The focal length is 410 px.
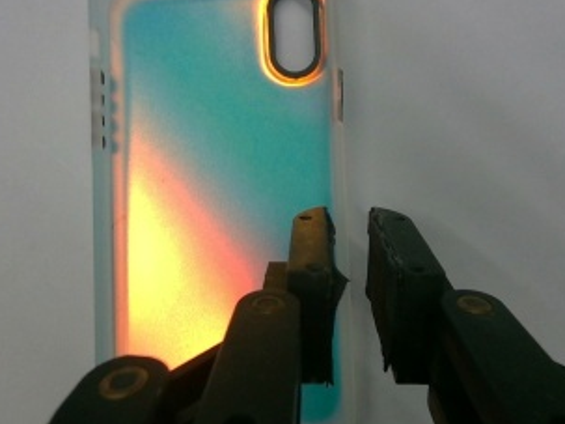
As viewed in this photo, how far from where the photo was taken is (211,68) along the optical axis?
0.423 ft

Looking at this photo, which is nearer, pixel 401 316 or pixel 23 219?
pixel 401 316

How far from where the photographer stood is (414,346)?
0.073m

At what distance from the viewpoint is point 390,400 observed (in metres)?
0.121

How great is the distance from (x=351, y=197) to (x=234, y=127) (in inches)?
1.67

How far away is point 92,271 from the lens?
0.131 metres

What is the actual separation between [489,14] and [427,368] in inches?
4.37

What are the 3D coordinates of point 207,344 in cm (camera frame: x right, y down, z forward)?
(-2.3, 4.1, 12.7)

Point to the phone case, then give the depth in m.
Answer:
[207,180], 0.128 m

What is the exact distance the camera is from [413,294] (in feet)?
0.233

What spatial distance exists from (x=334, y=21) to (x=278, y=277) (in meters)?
0.087

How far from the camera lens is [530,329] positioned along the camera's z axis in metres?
0.119

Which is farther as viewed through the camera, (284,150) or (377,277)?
(284,150)

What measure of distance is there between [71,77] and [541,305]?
16.4cm

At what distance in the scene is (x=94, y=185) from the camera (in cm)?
13.2

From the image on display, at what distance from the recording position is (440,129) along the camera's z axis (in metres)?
0.123

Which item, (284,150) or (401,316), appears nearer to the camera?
(401,316)

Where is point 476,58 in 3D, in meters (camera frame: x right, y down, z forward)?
(0.061, -0.048, 0.123)
